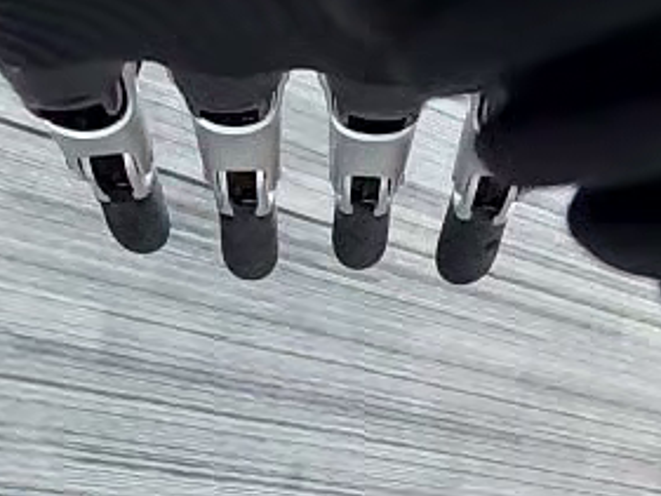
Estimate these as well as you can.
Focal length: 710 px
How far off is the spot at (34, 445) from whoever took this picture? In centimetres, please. approximately 53.1 cm
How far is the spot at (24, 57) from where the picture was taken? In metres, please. approximately 0.096 m
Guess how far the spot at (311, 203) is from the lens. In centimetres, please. approximately 61.5 cm
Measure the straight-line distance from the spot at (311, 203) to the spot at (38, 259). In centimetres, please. approximately 21.6 cm
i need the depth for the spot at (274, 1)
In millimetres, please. approximately 78 mm
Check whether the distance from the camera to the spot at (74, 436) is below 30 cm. nope
